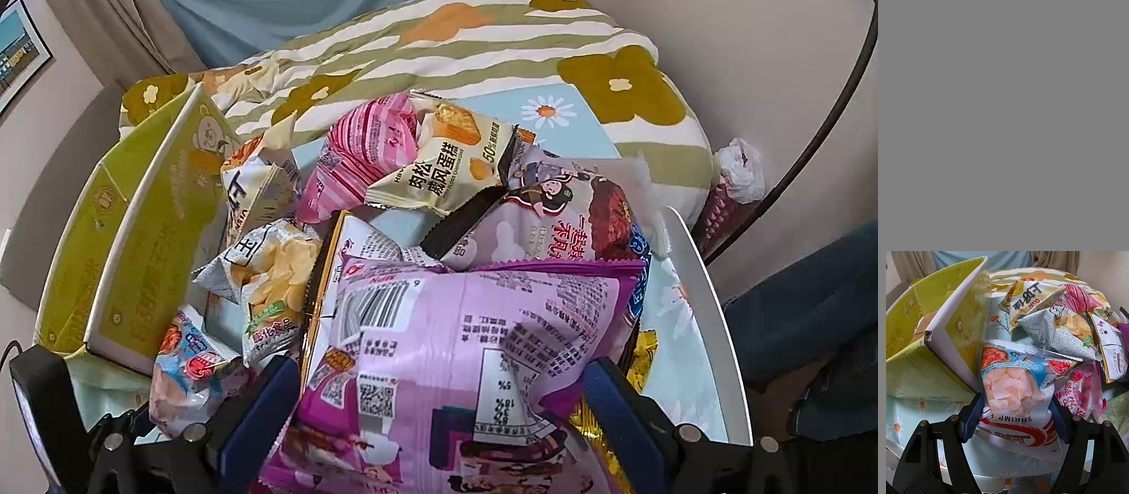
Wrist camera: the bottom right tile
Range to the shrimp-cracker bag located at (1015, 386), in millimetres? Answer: about 79mm
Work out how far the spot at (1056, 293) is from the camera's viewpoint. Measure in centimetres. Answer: about 13.3cm
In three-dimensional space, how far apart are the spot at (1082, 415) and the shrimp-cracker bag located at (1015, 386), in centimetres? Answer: about 7.5cm
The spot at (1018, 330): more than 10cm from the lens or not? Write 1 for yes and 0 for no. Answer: 1
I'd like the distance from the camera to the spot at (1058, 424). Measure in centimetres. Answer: about 7.3cm
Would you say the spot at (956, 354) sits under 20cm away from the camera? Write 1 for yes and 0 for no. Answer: 1
